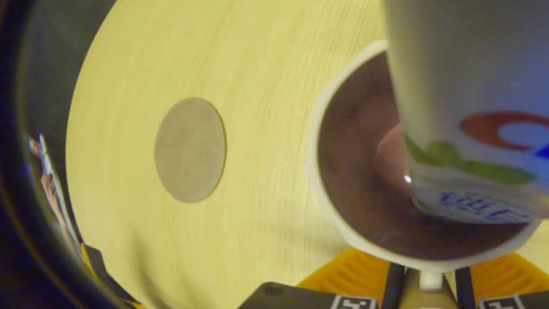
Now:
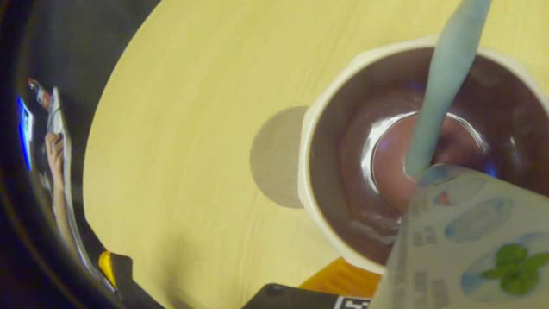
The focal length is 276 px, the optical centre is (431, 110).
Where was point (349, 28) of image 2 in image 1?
[229, 13]
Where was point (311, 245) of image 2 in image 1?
[211, 239]
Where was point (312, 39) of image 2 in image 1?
[199, 31]
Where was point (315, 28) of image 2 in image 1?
[203, 19]
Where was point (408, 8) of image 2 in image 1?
out of view
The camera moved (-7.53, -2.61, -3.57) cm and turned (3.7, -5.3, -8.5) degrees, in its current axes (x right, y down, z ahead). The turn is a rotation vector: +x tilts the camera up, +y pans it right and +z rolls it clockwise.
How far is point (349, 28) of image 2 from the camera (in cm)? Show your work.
Match in image 1: (229, 13)
Lens distortion: too large to triangulate
Depth by eye ≈ 25.2 cm
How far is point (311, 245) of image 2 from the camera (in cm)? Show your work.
Match in image 1: (211, 239)
Lens distortion: too large to triangulate
Depth by eye ≈ 18.0 cm
